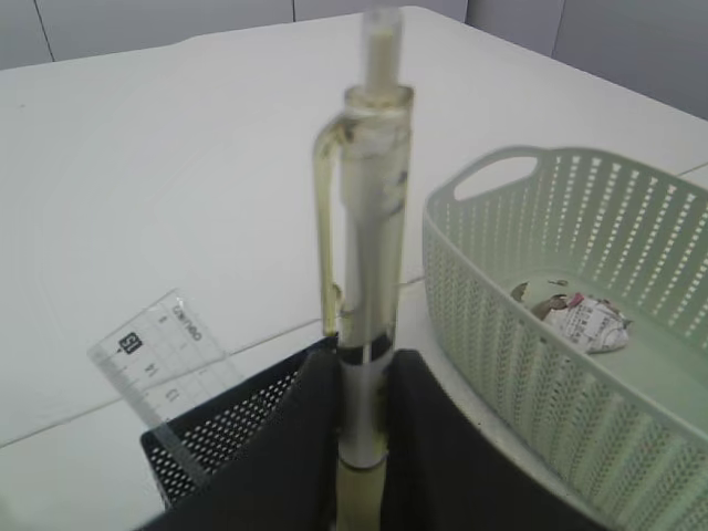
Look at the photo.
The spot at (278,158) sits 20.0 inches from the camera.
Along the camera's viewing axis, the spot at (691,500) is 7.9 inches out.
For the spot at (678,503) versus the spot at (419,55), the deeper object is the spot at (419,55).
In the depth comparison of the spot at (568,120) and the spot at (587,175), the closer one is the spot at (587,175).
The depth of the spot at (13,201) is 17.5 inches.
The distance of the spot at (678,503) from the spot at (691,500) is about 0.3 inches.
